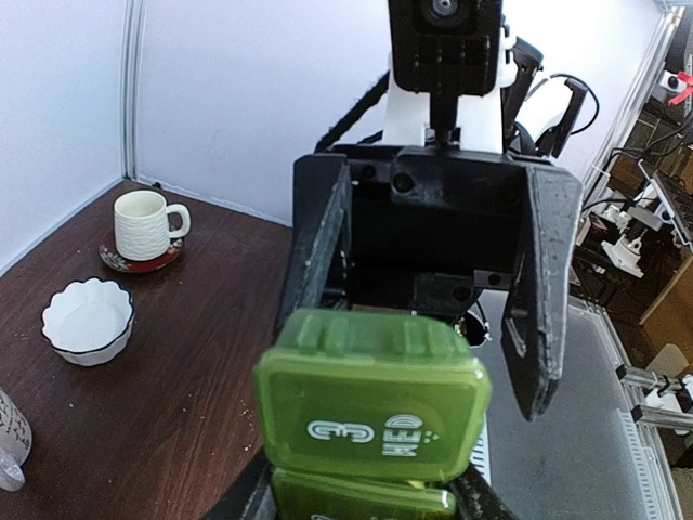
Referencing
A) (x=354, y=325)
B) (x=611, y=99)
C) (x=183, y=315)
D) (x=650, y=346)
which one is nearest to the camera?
(x=354, y=325)

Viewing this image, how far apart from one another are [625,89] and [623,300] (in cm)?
286.8

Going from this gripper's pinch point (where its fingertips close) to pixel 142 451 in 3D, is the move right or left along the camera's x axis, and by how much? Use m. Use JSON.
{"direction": "left", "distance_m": 0.244}

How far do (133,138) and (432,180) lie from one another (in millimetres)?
883

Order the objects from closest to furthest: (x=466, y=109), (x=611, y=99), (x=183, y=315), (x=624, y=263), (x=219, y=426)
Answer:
(x=466, y=109) → (x=219, y=426) → (x=183, y=315) → (x=611, y=99) → (x=624, y=263)

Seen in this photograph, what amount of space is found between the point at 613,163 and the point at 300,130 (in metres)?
0.640

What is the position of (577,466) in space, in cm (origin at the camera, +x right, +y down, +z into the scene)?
(35.1, 30.9, 44.8)

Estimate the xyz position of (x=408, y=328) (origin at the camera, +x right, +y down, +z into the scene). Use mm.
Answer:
(10, 11, 68)

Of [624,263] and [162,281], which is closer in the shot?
[162,281]

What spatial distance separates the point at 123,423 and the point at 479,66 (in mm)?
471

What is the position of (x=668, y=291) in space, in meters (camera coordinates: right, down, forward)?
(2.531, 0.169, 2.202)

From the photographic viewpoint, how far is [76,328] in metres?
0.406

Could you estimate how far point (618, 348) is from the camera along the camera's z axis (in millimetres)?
725

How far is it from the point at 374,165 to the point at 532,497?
0.496m

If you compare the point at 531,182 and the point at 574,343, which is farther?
the point at 574,343

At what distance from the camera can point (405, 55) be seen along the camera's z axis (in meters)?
0.110

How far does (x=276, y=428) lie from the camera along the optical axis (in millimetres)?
60

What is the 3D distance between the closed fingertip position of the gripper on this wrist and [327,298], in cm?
6.3

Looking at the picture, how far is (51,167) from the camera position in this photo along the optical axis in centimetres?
51.7

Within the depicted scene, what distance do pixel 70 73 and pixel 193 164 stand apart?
0.358m

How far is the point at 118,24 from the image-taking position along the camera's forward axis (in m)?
0.539

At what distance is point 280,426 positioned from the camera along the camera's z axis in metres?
0.060

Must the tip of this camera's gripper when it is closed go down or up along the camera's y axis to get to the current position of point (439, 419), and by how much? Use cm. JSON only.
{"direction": "up", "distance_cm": 2.8}

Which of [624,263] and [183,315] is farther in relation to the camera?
[624,263]

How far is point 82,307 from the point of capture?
16.99 inches

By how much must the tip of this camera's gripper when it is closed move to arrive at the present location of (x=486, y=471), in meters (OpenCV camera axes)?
(0.176, 0.218, 0.328)

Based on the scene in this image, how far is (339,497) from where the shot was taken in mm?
61
